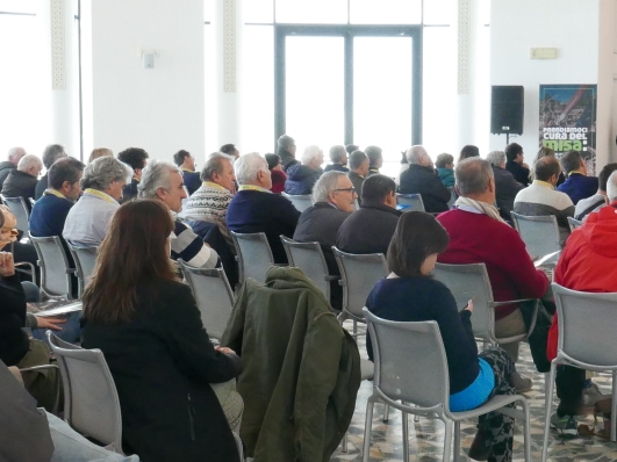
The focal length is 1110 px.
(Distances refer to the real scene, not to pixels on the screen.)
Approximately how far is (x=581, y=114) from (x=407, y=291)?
38.2ft

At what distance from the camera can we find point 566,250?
511cm

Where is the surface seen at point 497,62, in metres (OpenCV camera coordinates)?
(2.69, -2.40, 15.68)

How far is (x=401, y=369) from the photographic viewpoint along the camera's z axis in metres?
4.08

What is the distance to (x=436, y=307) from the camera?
13.2 ft

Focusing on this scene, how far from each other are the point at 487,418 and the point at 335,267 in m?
2.57

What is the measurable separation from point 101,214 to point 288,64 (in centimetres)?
1039

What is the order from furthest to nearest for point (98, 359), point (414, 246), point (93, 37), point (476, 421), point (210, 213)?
1. point (93, 37)
2. point (210, 213)
3. point (476, 421)
4. point (414, 246)
5. point (98, 359)

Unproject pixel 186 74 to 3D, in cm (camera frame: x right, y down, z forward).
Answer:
(-166, -215, 1563)

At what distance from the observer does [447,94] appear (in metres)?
16.5

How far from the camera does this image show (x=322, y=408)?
4077 millimetres

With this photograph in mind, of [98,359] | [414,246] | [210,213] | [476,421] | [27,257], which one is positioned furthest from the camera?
[27,257]

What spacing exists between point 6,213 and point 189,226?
2.59 metres

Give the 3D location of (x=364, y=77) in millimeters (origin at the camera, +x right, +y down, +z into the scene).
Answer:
(855, -2321, 16861)

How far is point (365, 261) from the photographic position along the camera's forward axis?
19.7 ft

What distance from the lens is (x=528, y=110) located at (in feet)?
50.9

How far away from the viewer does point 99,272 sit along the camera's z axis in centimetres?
361

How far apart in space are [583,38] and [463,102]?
2.05m

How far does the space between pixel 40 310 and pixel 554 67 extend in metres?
11.9

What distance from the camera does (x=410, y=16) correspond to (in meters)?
16.6

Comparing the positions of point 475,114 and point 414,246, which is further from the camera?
point 475,114

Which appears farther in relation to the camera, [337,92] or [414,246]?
[337,92]

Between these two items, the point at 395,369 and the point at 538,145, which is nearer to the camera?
the point at 395,369
